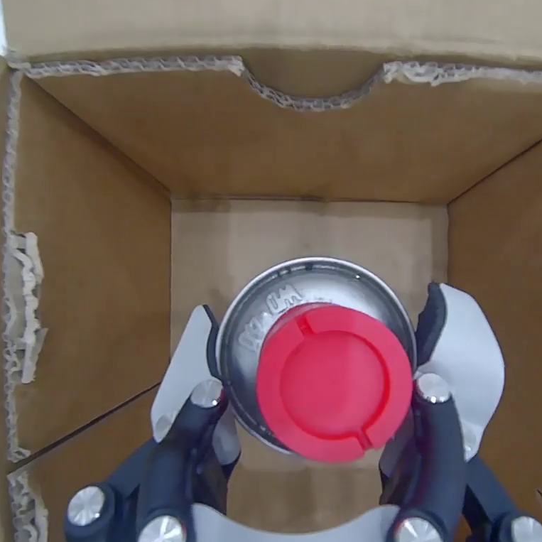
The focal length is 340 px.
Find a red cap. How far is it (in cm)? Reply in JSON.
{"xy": [334, 373], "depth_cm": 7.2}
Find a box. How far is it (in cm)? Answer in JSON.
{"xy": [190, 120], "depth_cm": 15.1}
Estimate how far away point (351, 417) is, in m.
0.073
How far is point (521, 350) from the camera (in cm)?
17.8
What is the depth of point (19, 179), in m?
0.121
